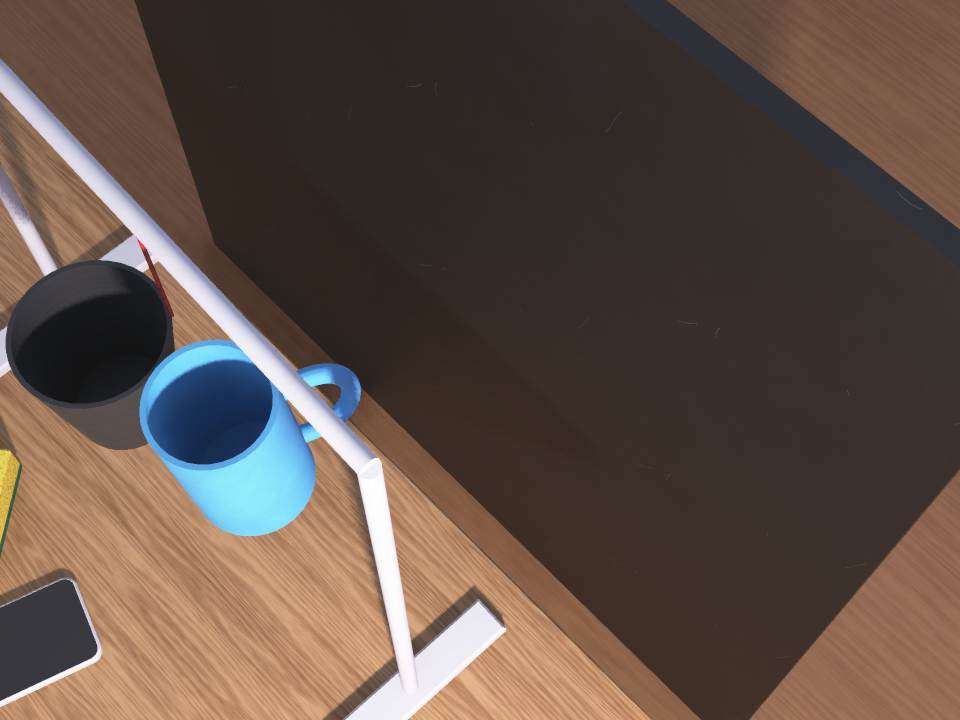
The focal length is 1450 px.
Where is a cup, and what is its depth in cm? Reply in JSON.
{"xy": [91, 347], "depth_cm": 87.3}
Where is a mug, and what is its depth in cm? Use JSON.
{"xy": [222, 421], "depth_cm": 76.8}
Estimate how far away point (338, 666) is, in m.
1.060
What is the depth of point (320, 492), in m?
1.118
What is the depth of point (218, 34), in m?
1.497
